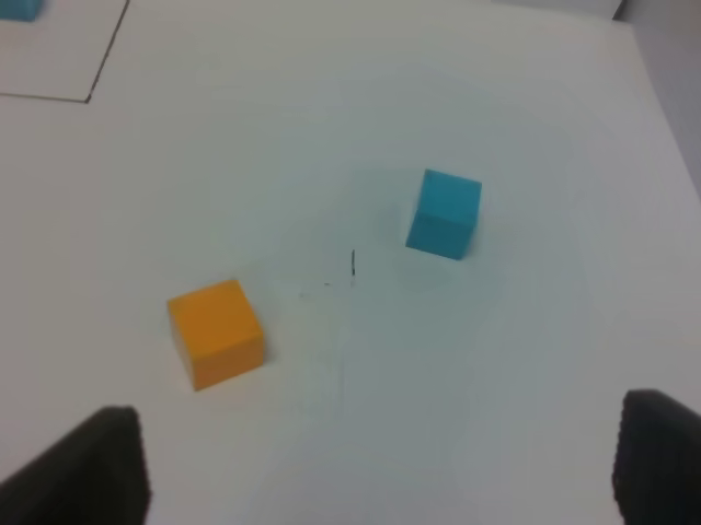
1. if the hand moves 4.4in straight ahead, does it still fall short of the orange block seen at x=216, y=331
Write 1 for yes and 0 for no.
1
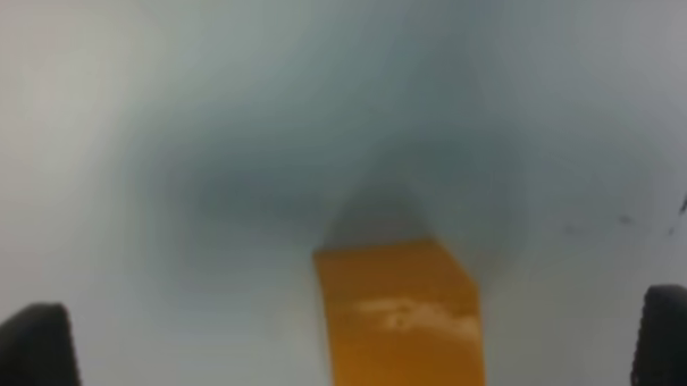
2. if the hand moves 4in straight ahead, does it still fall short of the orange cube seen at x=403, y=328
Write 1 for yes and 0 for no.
0
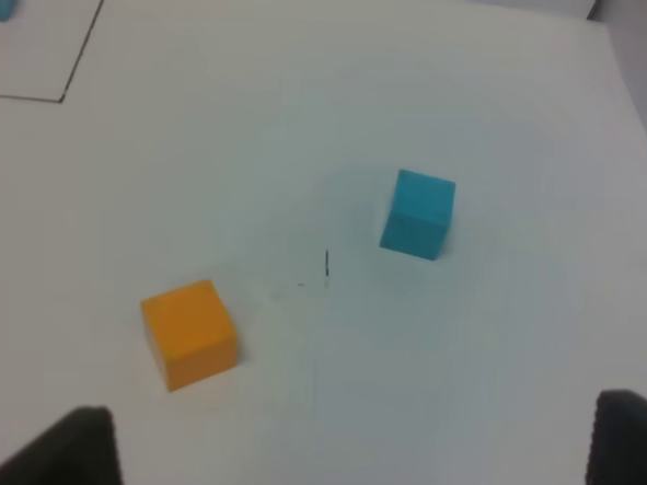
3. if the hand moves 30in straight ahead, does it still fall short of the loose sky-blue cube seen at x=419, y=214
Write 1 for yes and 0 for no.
0
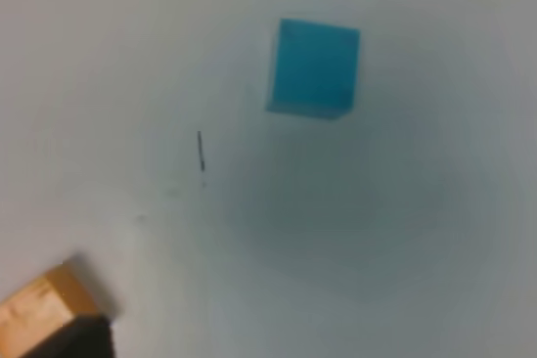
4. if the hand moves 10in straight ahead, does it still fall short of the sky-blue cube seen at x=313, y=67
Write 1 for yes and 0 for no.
0
